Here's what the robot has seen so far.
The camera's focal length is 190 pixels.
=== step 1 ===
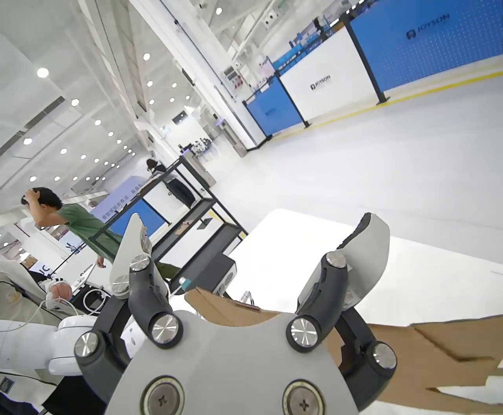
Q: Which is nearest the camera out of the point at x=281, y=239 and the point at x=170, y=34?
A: the point at x=281, y=239
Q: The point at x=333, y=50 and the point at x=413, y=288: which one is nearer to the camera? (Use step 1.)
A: the point at x=413, y=288
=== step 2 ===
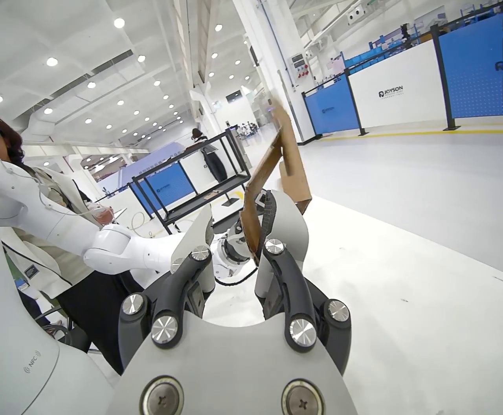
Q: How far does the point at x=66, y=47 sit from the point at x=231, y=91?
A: 3.762 m
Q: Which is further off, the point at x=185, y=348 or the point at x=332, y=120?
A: the point at x=332, y=120
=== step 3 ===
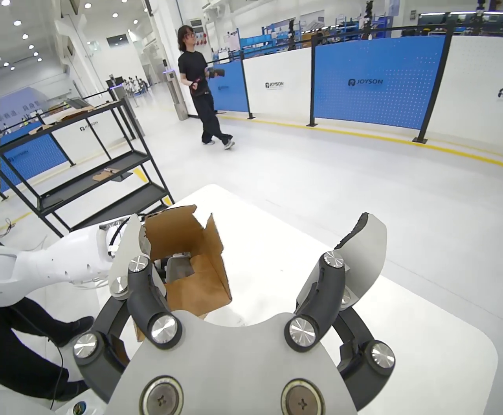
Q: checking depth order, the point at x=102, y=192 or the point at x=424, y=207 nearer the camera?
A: the point at x=424, y=207
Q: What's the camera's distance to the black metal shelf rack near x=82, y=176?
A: 1.288 m
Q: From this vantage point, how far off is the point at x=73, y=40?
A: 3.631 m
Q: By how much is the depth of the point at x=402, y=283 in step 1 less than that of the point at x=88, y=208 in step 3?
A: 1.791 m
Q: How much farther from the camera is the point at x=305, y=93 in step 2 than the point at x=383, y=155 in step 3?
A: 1.986 m
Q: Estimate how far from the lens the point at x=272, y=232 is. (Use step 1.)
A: 0.683 m
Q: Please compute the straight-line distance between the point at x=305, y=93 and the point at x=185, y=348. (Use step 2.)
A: 4.729 m
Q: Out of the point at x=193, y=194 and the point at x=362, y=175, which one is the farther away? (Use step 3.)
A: the point at x=362, y=175
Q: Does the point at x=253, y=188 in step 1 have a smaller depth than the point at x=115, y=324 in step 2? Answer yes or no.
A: no
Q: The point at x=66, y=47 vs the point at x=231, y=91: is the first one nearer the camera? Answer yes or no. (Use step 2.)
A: yes
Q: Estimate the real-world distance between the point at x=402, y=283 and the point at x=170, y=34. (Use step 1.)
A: 4.539 m
